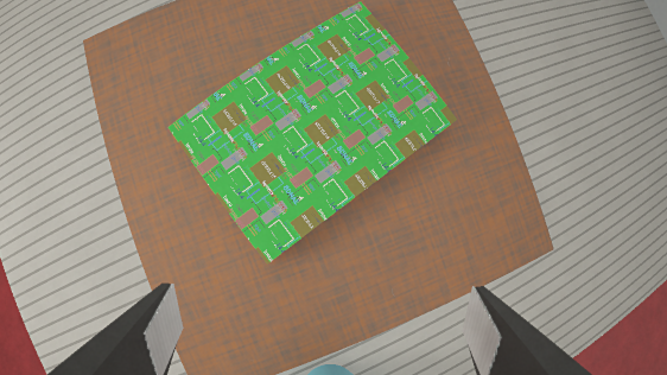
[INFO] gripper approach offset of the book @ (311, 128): 11 in
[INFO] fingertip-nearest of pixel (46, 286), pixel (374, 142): Pixel (374, 142)
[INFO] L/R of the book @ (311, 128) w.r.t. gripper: Left
